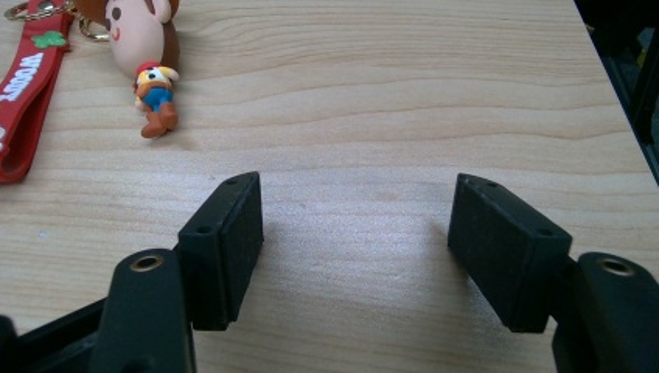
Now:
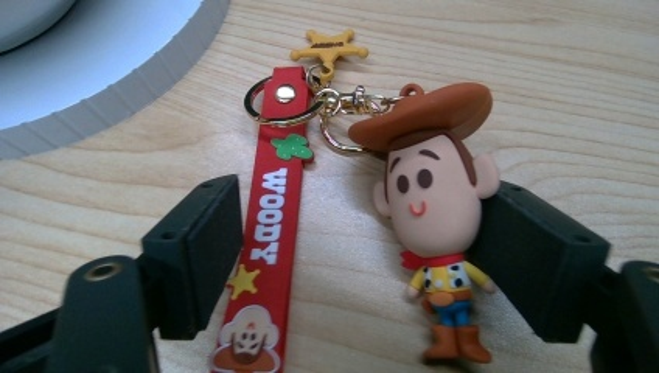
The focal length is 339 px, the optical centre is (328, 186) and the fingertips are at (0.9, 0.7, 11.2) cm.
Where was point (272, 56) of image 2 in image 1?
out of view
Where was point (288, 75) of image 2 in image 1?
out of view
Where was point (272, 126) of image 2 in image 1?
[29, 26]
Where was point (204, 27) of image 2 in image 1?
out of view
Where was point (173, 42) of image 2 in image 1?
out of view
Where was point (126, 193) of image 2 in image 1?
out of view
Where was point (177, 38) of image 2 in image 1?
out of view
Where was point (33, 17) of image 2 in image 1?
out of view
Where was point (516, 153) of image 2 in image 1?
[227, 22]
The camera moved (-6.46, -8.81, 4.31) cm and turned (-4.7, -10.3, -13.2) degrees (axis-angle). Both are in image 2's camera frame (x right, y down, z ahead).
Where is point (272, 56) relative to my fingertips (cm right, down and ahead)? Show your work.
In image 1: out of view, so can't triangulate
Depth by eye ≈ 14.2 cm
Right of the camera = (x − centre x) × depth ÷ focal length = (272 − 328) × 14.2 ÷ 339 = -2.3 cm
Down from the camera = (y − centre y) × depth ÷ focal length = (56 − 186) × 14.2 ÷ 339 = -5.4 cm
Offset = (right, down, depth) − fingertips = (-2.3, -5.4, 14.2) − (0.9, 0.7, 11.2) = (-3.2, -6.1, 3.0) cm
Would closing now pinch that exact spot? no
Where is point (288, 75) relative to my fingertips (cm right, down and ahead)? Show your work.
In image 1: out of view, so can't triangulate
Depth by eye ≈ 12.8 cm
Right of the camera = (x − centre x) × depth ÷ focal length = (288 − 328) × 12.8 ÷ 339 = -1.5 cm
Down from the camera = (y − centre y) × depth ÷ focal length = (75 − 186) × 12.8 ÷ 339 = -4.2 cm
Offset = (right, down, depth) − fingertips = (-1.5, -4.2, 12.8) − (0.9, 0.7, 11.2) = (-2.4, -4.9, 1.6) cm
Would closing now pinch that exact spot? no
